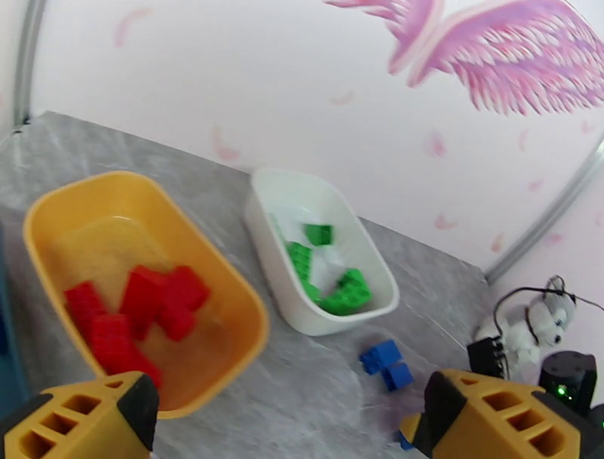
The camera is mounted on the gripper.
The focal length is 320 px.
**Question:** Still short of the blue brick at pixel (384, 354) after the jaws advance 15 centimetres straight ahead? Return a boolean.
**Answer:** True

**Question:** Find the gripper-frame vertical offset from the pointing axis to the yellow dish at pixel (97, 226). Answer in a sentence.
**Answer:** For the arm to point straight at the yellow dish at pixel (97, 226), its up/down shift in the tool frame is 4.9 centimetres down.

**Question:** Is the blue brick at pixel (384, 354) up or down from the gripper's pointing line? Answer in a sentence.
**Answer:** In the gripper frame, pointing straight at the blue brick at pixel (384, 354) requires the gripper to move down.

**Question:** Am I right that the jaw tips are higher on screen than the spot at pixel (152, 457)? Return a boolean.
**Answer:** True.

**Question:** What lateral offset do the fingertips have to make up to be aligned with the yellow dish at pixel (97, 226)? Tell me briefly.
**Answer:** Probably 22.6 centimetres to the left.

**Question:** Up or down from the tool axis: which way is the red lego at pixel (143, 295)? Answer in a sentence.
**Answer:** To aim directly at the red lego at pixel (143, 295), the end effector must shift, in its own frame, down.

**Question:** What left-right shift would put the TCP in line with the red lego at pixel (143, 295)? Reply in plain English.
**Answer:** Roughly 12.9 centimetres to the left for the red lego at pixel (143, 295).

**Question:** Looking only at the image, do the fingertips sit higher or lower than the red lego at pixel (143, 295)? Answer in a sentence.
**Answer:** In the image, the fingertips appear lower than the red lego at pixel (143, 295).

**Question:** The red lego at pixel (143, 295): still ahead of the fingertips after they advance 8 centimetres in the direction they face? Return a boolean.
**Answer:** True

